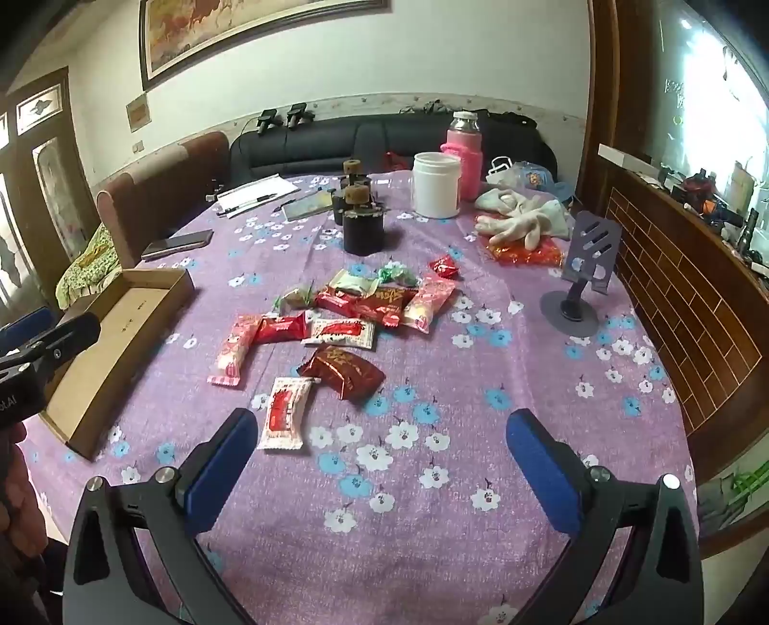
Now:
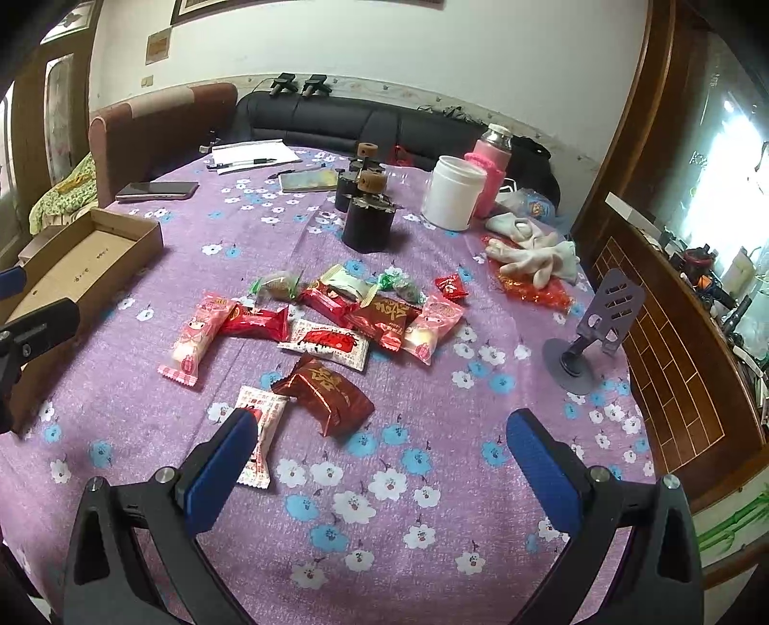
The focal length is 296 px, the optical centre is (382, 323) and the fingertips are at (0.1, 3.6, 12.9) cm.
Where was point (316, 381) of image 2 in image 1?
[331, 359]
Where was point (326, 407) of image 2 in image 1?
[340, 377]
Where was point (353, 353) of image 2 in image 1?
[362, 335]
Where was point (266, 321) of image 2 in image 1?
[288, 325]
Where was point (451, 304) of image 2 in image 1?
[445, 280]
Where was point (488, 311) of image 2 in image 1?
[480, 280]
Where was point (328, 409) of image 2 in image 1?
[341, 378]
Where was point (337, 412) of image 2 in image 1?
[350, 380]
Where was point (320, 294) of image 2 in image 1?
[330, 296]
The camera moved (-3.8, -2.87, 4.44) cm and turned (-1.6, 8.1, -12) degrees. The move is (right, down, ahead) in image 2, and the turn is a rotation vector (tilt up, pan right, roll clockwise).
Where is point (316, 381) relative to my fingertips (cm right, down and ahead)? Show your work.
Match in image 1: (331, 359)
Lens distortion: small
Without the rotation = (331, 359) rotated by (1.6, -8.1, 12) degrees = (281, 336)
Disparity in y = 336 − 381 = -45 px
Pixels from centre = 336 − 323 = 13 px
Depth = (focal length × move down − pixels from centre × move ahead) ÷ disparity = (296 × (-2.87) − 13 × 4.44) ÷ (-45) = (-849.52 − 57.72) ÷ (-45) = -907.24 ÷ (-45) = 20.2 cm
Right of the camera ≈ -4.7 cm
Down from the camera ≈ 4.1 cm
Offset = (right, down, depth) − fingertips = (-4.7, 4.1, 20.2) − (0.1, 3.6, 12.9) = (-4.8, 0.5, 7.3) cm
If I closed now, would that point be between the fingertips? no
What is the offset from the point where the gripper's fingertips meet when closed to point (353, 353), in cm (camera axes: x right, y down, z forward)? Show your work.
Match in image 1: (362, 335)
Lens distortion: small
Without the rotation = (362, 335) rotated by (1.6, -8.1, 12) degrees = (318, 318)
Disparity in x = 318 − 353 = -35 px
Pixels from centre = 318 − 382 = -64 px
Depth = (focal length × move right − pixels from centre × move ahead) ÷ disparity = (296 × (-3.8) − (-64) × 4.44) ÷ (-35) = (-1124.8 − (-284.16)) ÷ (-35) = -840.64 ÷ (-35) = 24.0 cm
Right of the camera = (x − centre x) × depth ÷ focal length = (353 − 382) × 24.0 ÷ 296 = -2.4 cm
Down from the camera = (y − centre y) × depth ÷ focal length = (353 − 323) × 24.0 ÷ 296 = 2.4 cm
Offset = (right, down, depth) − fingertips = (-2.4, 2.4, 24.0) − (0.1, 3.6, 12.9) = (-2.5, -1.2, 11.1) cm
If I closed now, would that point be between the fingertips? no
